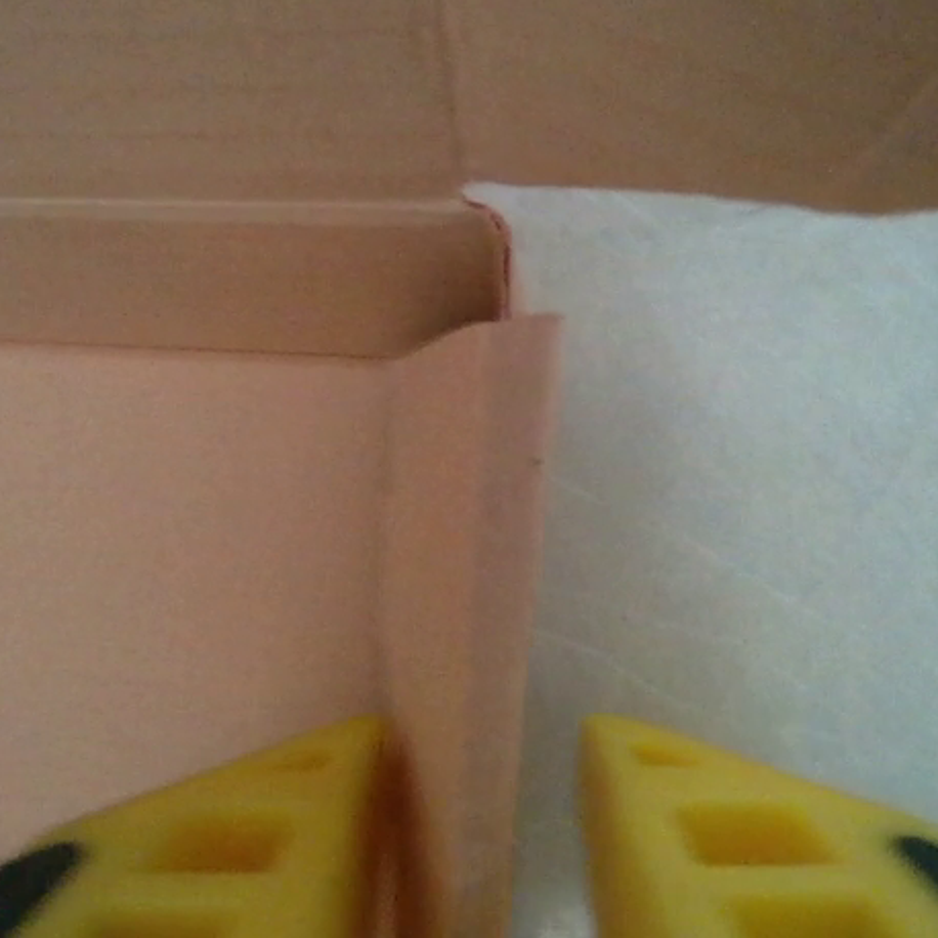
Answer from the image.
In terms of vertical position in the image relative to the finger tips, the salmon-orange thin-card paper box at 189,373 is further up.
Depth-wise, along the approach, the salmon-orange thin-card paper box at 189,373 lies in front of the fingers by 3.2 cm.
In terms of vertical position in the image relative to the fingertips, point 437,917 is further down.
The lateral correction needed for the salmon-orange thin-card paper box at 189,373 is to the left.
